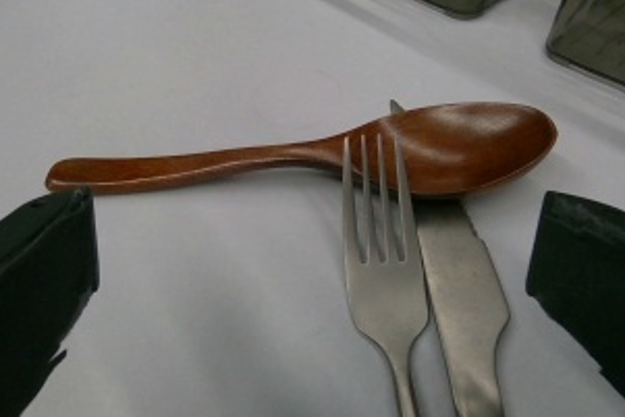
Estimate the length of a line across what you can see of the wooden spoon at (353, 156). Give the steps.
Physical span ≈ 18.2 cm
Opposite edges: (48, 177), (553, 143)
Apparent span = √((553 - 48)² + (177 - 143)²) = 506 px
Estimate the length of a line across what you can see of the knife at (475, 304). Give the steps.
Physical span ≈ 2.1 cm
Opposite edges: (432, 314), (503, 298)
Apparent span = √((503 - 432)² + (314 - 298)²) = 73 px
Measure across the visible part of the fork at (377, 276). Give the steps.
Physical span ≈ 2.3 cm
Opposite edges: (348, 280), (422, 271)
Apparent span = √((422 - 348)² + (280 - 271)²) = 75 px
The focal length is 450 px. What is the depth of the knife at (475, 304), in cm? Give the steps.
Depth = focal length · physical span / apparent span = 450 · 2.1 / 73 = 12.9 cm
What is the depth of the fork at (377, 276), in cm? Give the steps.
Depth = focal length · physical span / apparent span = 450 · 2.3 / 75 = 13.8 cm
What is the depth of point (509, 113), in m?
0.145
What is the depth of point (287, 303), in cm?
13.9
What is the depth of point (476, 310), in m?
0.129
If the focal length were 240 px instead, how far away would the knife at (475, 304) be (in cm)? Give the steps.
Depth = focal length · physical span / apparent span = 240 · 2.1 / 73 = 6.9 cm
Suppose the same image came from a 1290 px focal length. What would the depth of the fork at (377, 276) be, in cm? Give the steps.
Depth = focal length · physical span / apparent span = 1290 · 2.3 / 75 = 39.6 cm
